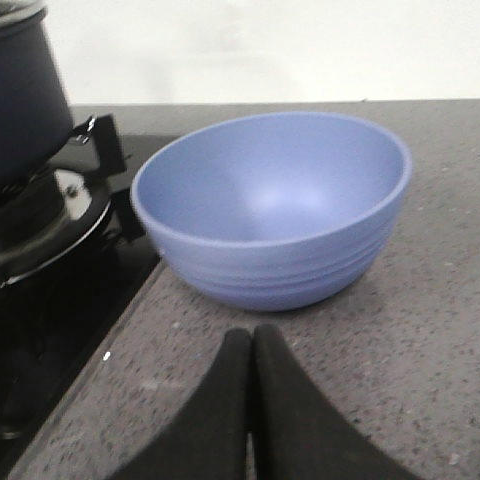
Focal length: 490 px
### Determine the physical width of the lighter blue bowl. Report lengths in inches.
4.6

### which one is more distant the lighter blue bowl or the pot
lighter blue bowl

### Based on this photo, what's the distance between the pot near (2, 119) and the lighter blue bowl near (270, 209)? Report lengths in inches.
6.7

